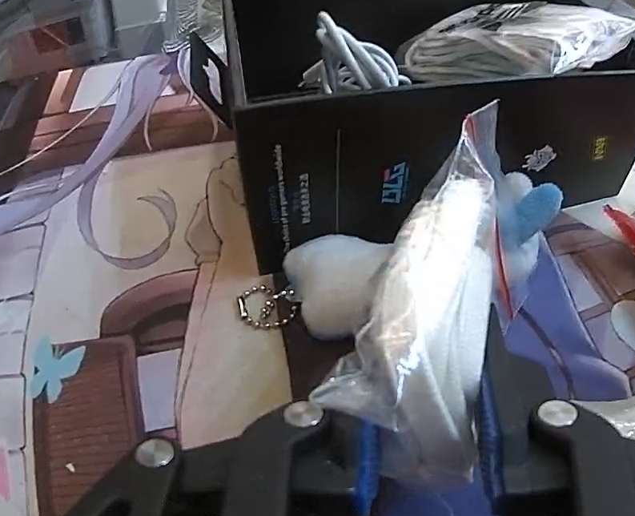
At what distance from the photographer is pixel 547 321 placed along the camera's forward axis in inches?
6.59

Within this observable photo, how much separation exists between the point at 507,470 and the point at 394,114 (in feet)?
0.344

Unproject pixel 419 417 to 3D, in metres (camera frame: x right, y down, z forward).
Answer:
(0.017, 0.029, 0.085)

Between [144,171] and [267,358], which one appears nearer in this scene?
[267,358]

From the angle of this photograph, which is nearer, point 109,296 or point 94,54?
point 109,296

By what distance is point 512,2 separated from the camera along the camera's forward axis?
0.231m

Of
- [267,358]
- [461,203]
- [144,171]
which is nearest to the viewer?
[461,203]

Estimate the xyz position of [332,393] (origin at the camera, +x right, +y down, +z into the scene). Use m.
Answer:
(0.002, 0.025, 0.088)

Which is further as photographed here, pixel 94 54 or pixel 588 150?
pixel 94 54

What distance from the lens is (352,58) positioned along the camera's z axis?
0.134 metres

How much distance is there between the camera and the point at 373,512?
131 millimetres

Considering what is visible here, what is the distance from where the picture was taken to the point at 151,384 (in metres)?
0.159

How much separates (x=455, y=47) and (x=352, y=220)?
0.093 m

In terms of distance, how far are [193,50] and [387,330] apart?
0.138 metres

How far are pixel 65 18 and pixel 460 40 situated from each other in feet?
1.167

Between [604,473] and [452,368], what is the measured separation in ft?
0.118

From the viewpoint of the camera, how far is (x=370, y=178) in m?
0.158

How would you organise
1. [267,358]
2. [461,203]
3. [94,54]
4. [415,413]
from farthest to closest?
[94,54]
[267,358]
[461,203]
[415,413]

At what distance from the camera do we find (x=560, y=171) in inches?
7.16

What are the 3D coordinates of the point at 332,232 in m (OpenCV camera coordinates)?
(0.005, -0.009, 0.174)

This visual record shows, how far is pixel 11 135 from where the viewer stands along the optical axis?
0.249 m

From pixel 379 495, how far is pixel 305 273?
0.244 ft

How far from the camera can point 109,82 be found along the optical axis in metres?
0.278
